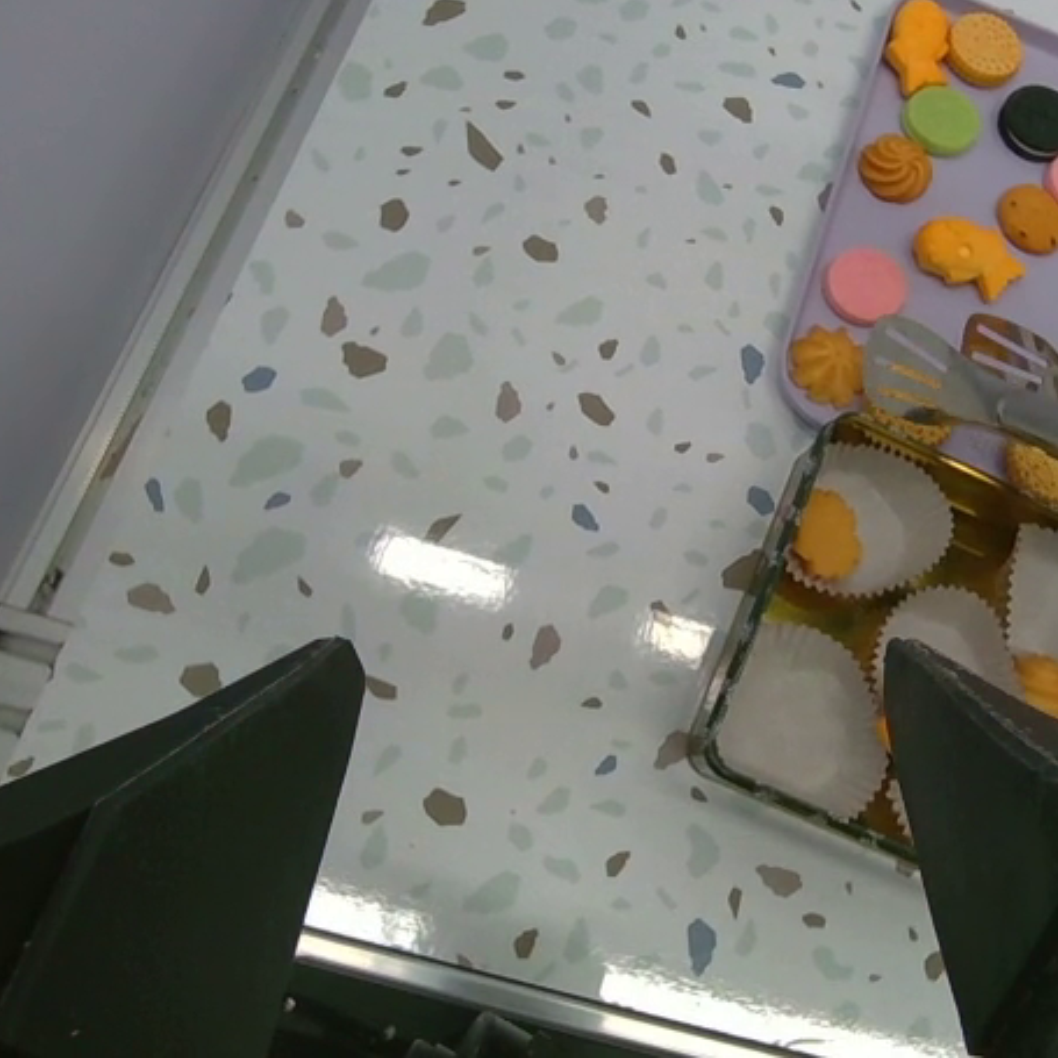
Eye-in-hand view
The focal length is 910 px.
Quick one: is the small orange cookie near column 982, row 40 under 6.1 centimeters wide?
Yes
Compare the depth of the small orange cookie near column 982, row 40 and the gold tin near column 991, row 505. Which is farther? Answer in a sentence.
Of the small orange cookie near column 982, row 40 and the gold tin near column 991, row 505, the more distant from the viewpoint is the small orange cookie.
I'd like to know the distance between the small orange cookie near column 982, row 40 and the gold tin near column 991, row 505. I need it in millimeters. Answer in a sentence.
A straight line from the small orange cookie near column 982, row 40 to the gold tin near column 991, row 505 would be 300 millimeters long.
